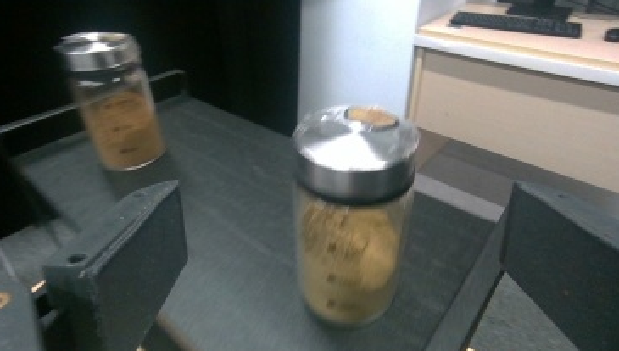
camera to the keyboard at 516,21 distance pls 141.9 cm
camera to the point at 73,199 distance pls 31.3 cm
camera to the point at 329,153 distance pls 15.6 cm
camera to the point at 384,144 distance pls 16.0 cm
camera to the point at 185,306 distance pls 22.7 cm
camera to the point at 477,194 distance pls 189.8 cm
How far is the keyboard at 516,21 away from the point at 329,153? 160.6 cm
